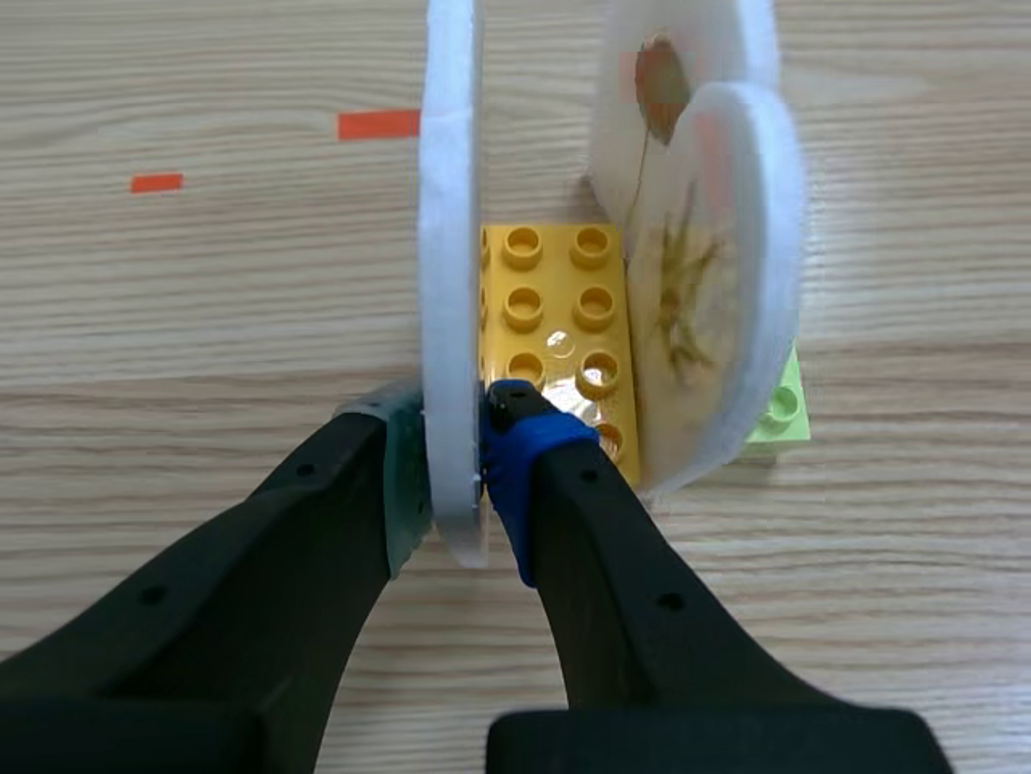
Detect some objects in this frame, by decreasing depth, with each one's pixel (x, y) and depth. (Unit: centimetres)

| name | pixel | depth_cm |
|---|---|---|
| orange tape strip | [403, 123] | 19.0 |
| orange tape strip | [169, 181] | 18.4 |
| green toy brick | [785, 424] | 14.4 |
| yellow toy brick | [553, 299] | 14.3 |

